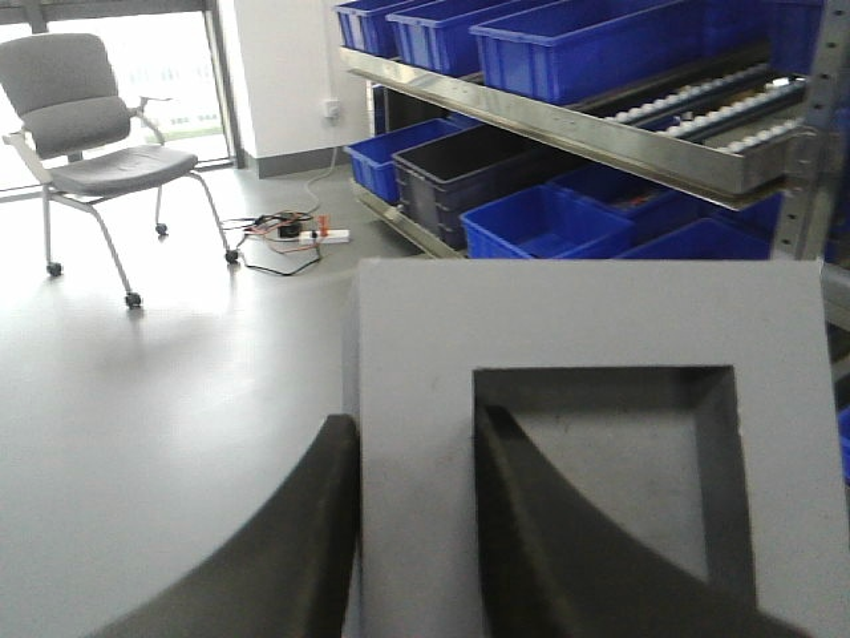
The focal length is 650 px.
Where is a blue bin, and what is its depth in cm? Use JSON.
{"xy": [538, 222], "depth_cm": 213.9}
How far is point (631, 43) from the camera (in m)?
1.529
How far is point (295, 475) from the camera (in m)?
0.101
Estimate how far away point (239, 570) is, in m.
0.074
